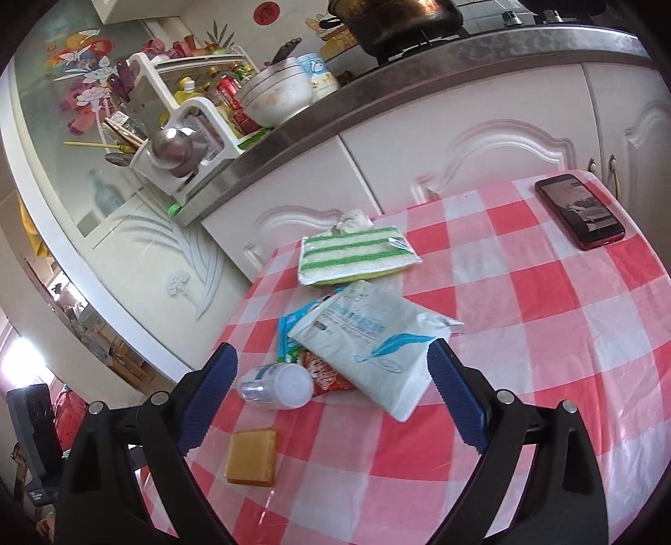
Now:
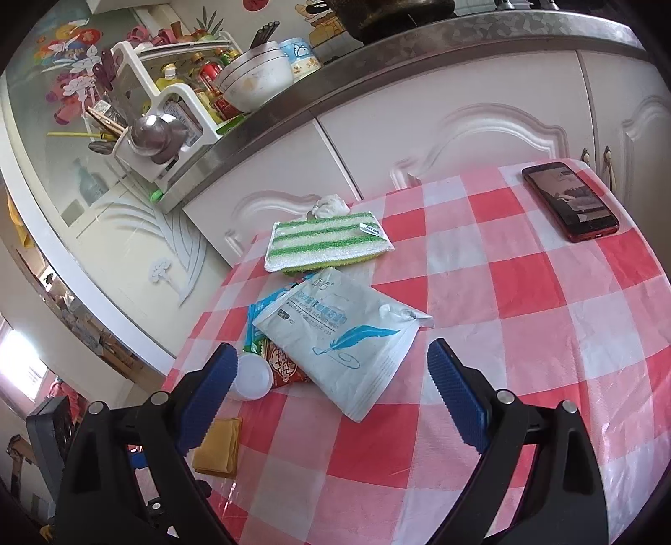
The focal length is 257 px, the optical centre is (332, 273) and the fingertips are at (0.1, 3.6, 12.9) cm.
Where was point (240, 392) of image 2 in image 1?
[283, 401]
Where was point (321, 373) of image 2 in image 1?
[365, 379]
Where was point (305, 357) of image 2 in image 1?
[347, 365]
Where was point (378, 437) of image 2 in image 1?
[419, 435]
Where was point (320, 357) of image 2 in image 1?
[362, 365]
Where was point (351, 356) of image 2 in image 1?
[393, 362]
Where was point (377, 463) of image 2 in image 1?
[420, 460]
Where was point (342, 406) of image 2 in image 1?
[388, 409]
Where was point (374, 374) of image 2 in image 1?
[415, 378]
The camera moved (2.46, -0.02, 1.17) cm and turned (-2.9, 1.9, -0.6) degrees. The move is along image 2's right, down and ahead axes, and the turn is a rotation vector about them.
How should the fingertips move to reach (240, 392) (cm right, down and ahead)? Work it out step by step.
Match in image 1: (283, 401)
Lens distortion: too large to triangulate
Estimated depth ≈ 17.0 cm
Right of the camera ≈ -6.9 cm
Down from the camera ≈ 8.9 cm
From the fingertips = (right, down, depth) − fingertips = (-6.9, 8.9, 17.0) − (0.1, 3.6, 12.9) = (-7.0, 5.3, 4.1) cm
Between the fingers? no
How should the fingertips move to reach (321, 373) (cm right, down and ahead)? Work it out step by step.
Match in image 1: (365, 379)
Lens distortion: too large to triangulate
Estimated depth ≈ 16.4 cm
Right of the camera ≈ -0.7 cm
Down from the camera ≈ 6.8 cm
From the fingertips = (right, down, depth) − fingertips = (-0.7, 6.8, 16.4) − (0.1, 3.6, 12.9) = (-0.8, 3.2, 3.5) cm
Between the fingers? no
